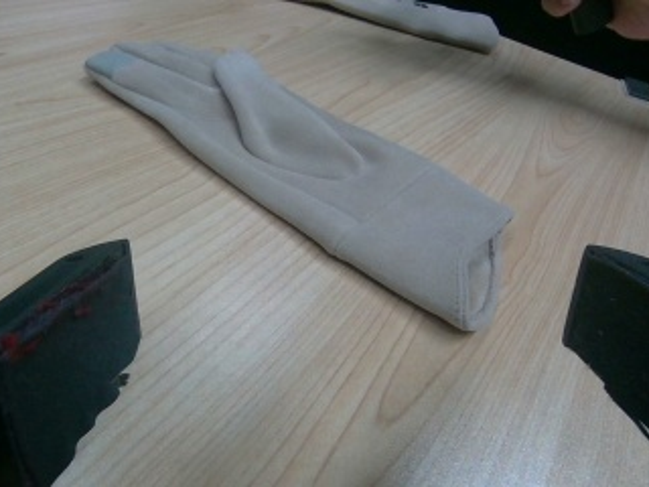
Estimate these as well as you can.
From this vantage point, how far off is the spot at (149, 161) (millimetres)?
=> About 201 mm.
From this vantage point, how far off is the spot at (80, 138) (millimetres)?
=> About 204 mm.
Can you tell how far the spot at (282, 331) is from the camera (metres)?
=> About 0.148 m.
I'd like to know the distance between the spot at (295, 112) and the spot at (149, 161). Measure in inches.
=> About 3.0 in.
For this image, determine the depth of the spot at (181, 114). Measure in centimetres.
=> About 22.3 cm.
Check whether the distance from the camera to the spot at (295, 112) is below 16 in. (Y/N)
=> Y.
